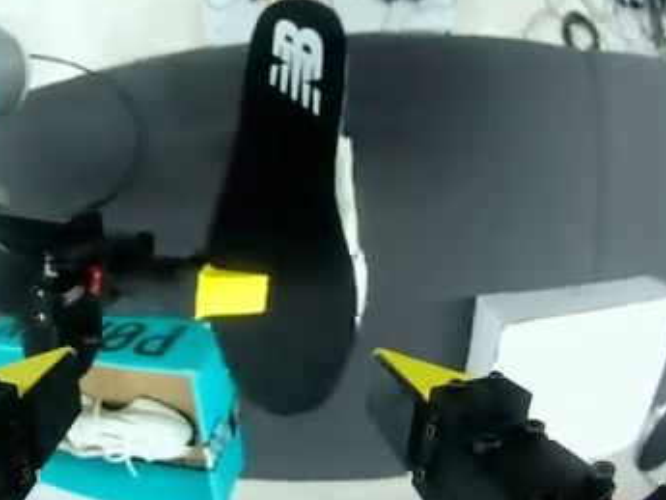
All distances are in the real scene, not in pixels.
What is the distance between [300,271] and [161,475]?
575mm

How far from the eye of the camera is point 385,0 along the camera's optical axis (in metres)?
1.062

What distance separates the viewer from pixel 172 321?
0.561 meters

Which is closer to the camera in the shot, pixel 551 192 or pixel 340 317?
pixel 340 317

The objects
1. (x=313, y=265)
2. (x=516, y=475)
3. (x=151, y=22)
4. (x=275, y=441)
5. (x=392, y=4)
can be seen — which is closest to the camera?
(x=516, y=475)

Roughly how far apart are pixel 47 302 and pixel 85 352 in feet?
0.165

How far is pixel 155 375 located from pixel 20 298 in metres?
0.463

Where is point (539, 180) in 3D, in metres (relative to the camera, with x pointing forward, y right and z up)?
(0.545, 0.312, 0.090)

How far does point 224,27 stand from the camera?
108.9 centimetres

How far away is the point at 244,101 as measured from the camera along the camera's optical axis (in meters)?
0.213

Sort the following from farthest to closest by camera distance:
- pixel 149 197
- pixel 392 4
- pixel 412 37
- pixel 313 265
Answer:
pixel 392 4, pixel 149 197, pixel 412 37, pixel 313 265

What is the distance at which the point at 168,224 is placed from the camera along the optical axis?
0.546 m

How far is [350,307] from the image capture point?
23.0 centimetres

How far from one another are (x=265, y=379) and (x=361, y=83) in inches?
16.19

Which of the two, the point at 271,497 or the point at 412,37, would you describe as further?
the point at 271,497

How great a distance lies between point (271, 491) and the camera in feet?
5.141

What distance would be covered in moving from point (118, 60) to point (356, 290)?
1.390 metres

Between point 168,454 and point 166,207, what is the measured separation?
399mm

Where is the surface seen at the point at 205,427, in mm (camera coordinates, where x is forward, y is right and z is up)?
(446, -142, -220)

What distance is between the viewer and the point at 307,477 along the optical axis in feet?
2.124

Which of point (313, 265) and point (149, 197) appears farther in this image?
point (149, 197)

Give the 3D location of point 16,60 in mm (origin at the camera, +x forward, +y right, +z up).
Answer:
(249, -272, 166)

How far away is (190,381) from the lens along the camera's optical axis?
59.3 centimetres
